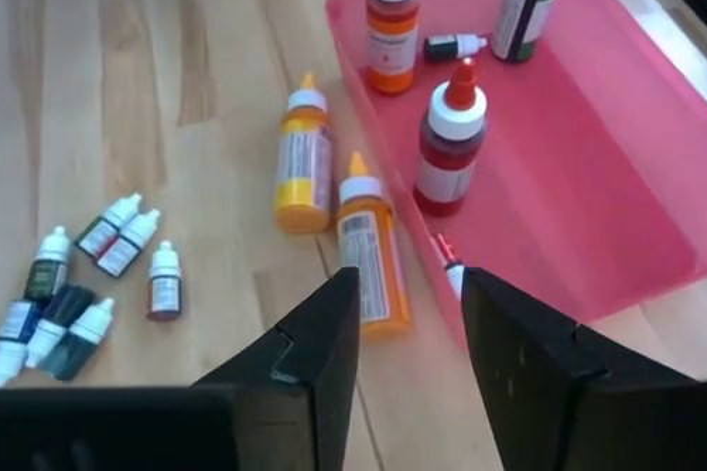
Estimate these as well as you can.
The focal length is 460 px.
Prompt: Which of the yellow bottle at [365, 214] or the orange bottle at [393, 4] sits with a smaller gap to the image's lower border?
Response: The yellow bottle

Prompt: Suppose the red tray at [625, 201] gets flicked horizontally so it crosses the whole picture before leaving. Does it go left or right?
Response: Left

